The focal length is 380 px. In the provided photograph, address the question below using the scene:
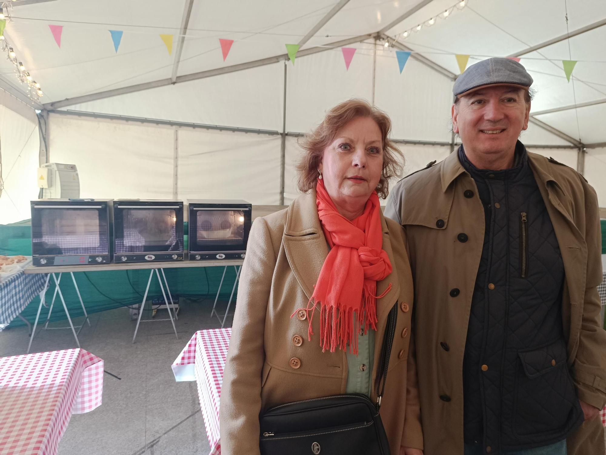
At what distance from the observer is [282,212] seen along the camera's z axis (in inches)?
49.5

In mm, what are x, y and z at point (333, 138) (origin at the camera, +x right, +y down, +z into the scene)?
(101, -293, 1260)

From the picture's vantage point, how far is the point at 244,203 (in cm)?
407

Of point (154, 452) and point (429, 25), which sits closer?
point (154, 452)

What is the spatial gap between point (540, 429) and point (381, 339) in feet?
2.06

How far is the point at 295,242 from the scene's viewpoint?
1172 mm

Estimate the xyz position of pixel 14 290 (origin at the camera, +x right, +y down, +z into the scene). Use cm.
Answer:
(-249, 54, 330)

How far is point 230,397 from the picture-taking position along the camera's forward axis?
106 cm

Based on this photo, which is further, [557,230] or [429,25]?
[429,25]

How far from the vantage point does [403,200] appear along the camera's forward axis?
59.0 inches

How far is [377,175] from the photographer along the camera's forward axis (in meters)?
1.26

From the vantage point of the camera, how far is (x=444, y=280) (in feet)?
4.19

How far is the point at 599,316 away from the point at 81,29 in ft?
18.6

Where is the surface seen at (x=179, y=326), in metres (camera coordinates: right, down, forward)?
(-1.44, 1.15, 4.44)

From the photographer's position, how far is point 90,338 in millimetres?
4031

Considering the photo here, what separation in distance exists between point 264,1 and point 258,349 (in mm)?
5538

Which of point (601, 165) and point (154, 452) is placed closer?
point (154, 452)

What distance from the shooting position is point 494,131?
1276mm

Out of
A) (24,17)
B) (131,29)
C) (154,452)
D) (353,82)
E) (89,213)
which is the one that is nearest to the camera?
(154,452)

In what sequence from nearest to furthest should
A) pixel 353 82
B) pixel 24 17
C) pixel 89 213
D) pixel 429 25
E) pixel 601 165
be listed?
pixel 89 213 < pixel 24 17 < pixel 429 25 < pixel 353 82 < pixel 601 165

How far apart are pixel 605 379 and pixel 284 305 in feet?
3.70

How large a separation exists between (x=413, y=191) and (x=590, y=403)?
0.93m

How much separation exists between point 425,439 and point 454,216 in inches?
29.9
